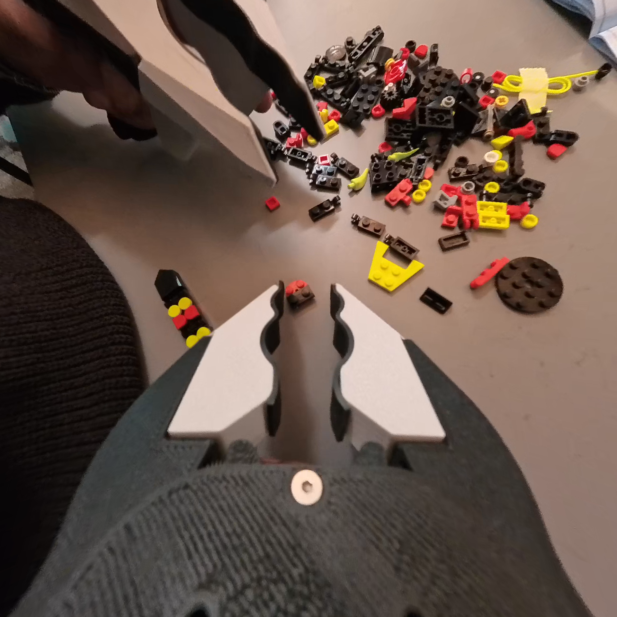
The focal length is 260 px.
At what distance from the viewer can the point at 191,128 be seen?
11.4 centimetres

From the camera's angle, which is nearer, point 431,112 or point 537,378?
point 537,378

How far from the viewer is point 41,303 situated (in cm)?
15.0

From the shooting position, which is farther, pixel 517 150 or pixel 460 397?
pixel 517 150

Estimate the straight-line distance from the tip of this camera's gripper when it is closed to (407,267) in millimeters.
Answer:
61

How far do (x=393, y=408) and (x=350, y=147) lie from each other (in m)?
0.182

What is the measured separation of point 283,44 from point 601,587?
0.947ft

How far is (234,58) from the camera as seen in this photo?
13.9 centimetres

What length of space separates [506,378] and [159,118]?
22.6 cm

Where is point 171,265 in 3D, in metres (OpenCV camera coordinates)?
(-0.097, -0.030, 0.183)

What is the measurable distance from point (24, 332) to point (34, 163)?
18.1 centimetres

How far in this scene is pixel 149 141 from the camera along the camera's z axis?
0.211 m

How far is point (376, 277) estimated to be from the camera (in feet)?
0.511

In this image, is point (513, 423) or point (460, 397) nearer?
point (460, 397)

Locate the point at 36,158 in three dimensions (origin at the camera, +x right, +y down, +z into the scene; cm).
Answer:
(-23.6, -13.0, 22.5)

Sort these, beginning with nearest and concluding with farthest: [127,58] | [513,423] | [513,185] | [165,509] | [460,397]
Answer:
1. [165,509]
2. [460,397]
3. [127,58]
4. [513,423]
5. [513,185]

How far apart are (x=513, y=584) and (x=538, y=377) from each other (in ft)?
0.434

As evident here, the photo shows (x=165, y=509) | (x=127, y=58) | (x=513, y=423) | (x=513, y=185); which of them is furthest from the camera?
(x=513, y=185)

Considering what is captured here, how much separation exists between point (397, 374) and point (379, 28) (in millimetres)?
265

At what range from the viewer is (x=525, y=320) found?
0.143 meters

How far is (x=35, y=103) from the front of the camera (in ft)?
0.788

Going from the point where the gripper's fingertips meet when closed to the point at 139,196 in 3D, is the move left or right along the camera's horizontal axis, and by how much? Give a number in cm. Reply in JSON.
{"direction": "left", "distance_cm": 13.0}

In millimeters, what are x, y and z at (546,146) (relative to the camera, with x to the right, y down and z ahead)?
(151, -103, 164)

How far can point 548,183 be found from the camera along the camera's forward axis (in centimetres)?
15.9

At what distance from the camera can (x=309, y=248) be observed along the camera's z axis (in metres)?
0.171

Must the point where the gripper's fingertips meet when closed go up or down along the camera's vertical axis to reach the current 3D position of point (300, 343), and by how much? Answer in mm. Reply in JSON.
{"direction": "down", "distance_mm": 36}

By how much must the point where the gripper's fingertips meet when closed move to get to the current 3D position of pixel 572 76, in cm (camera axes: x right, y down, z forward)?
(17.2, -13.7, 1.6)
